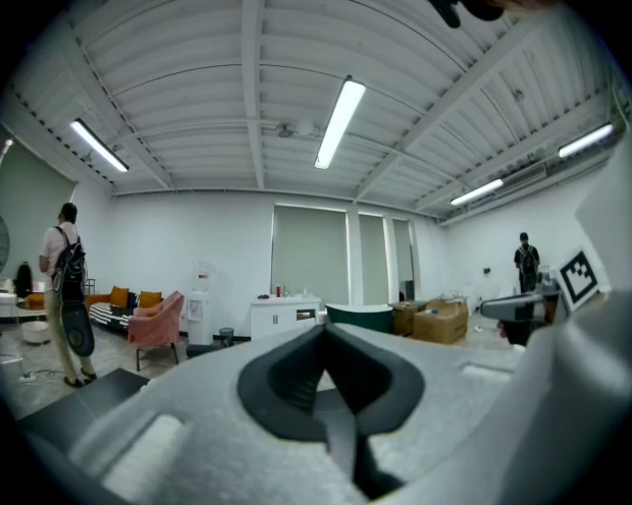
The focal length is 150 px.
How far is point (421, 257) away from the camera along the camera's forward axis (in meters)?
3.29

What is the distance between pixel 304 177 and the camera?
2.53 metres

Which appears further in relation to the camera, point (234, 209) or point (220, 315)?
point (234, 209)

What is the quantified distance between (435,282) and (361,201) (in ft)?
9.22

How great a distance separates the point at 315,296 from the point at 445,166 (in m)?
3.23

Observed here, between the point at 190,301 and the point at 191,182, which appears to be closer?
the point at 190,301

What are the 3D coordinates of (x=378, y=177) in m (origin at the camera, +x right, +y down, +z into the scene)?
(0.989, -1.185, 2.181)

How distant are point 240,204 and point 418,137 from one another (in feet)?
9.56

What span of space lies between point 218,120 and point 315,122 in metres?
1.10

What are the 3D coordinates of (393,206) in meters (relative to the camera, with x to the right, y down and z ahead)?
(1.716, -1.020, 3.087)

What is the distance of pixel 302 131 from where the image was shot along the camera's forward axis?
131.7 cm

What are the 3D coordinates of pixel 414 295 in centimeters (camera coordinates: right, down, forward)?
(239.2, 107.1, 331.0)

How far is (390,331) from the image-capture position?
90.94 inches

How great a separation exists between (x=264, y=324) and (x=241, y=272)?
983 mm

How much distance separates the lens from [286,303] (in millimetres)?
2022

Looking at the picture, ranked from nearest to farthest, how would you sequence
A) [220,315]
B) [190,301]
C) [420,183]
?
[190,301] → [220,315] → [420,183]

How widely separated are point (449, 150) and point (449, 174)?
71.8 cm

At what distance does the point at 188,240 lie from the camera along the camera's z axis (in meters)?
2.23

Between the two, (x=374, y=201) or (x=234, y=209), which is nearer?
(x=234, y=209)

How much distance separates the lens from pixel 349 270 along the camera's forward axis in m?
2.97

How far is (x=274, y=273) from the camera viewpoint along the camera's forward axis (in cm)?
258.3

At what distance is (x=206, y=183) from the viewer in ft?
7.39

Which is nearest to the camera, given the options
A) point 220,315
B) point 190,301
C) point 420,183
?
point 190,301
